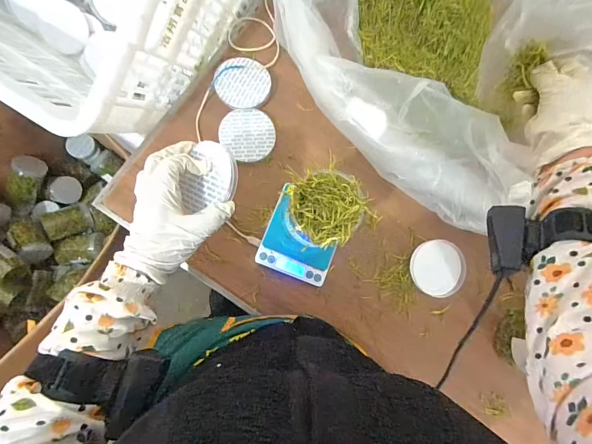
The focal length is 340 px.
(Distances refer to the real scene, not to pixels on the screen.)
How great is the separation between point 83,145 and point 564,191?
1.248 metres

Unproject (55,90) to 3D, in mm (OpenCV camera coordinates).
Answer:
(-324, -178, 465)

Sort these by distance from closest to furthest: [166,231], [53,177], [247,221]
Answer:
1. [166,231]
2. [247,221]
3. [53,177]

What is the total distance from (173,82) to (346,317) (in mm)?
443

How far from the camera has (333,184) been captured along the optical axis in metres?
0.387

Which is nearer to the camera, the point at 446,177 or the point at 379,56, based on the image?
the point at 446,177

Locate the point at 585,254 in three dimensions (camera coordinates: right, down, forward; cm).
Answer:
(24.4, 2.8, 29.1)

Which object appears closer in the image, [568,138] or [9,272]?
[568,138]

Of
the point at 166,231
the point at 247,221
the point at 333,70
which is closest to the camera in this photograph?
the point at 166,231

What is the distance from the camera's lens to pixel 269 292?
19.61 inches

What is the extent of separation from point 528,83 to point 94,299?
0.529 meters

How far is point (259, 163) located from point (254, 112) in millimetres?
78

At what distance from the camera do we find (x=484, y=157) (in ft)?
1.414

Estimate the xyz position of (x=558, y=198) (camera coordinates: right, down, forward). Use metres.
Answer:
(0.255, -0.023, 0.334)

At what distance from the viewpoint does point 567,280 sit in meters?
0.289

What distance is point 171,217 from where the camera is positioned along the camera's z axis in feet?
1.094

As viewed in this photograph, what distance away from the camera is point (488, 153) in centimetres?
42.7

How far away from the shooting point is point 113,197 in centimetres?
48.8

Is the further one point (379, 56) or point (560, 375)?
point (379, 56)

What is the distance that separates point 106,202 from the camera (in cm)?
49.4

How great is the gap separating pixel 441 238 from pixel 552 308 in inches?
9.84

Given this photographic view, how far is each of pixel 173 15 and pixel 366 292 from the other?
44.9 cm

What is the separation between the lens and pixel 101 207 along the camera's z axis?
1.613 ft
